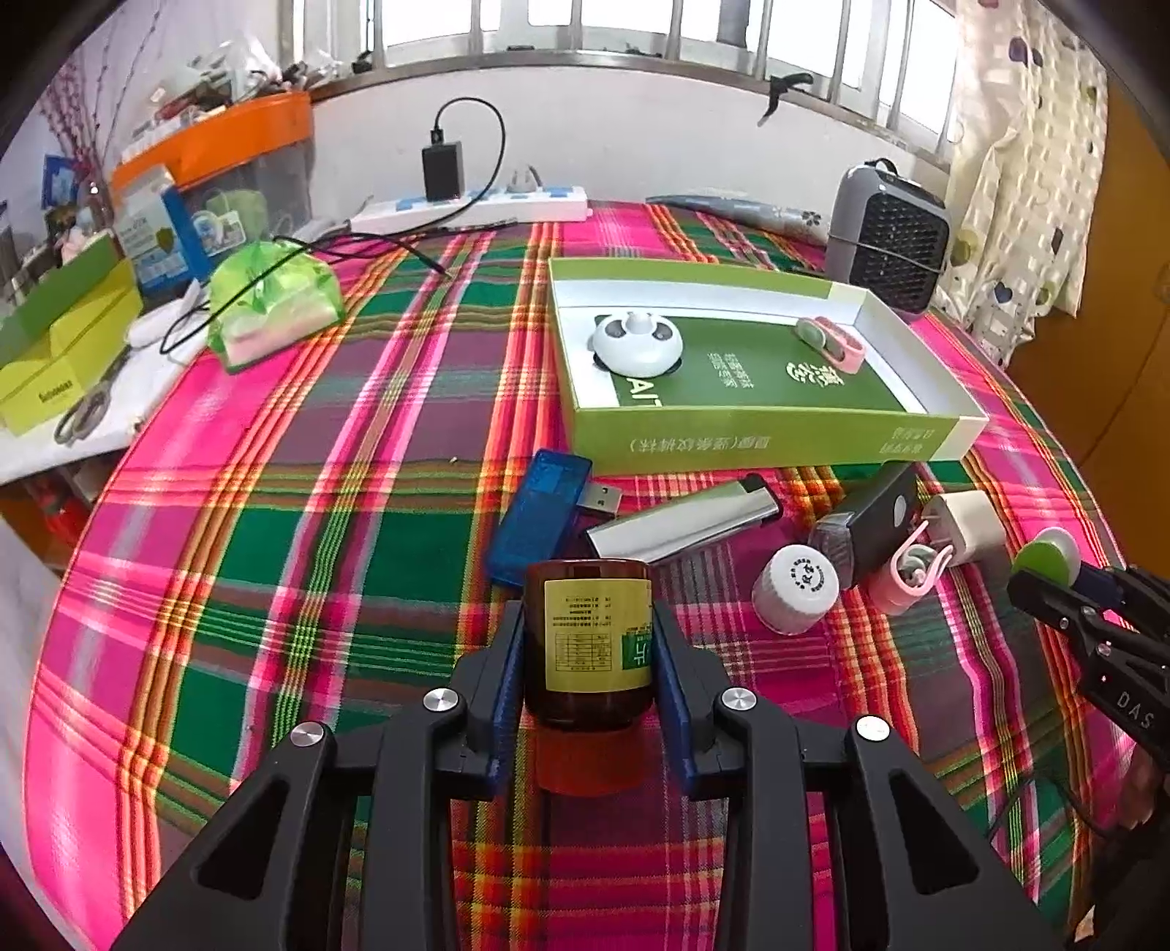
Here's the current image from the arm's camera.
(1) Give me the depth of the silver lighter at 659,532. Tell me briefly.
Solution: About 6.0 inches.
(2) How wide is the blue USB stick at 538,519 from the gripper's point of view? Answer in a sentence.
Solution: I'd say 0.9 inches.
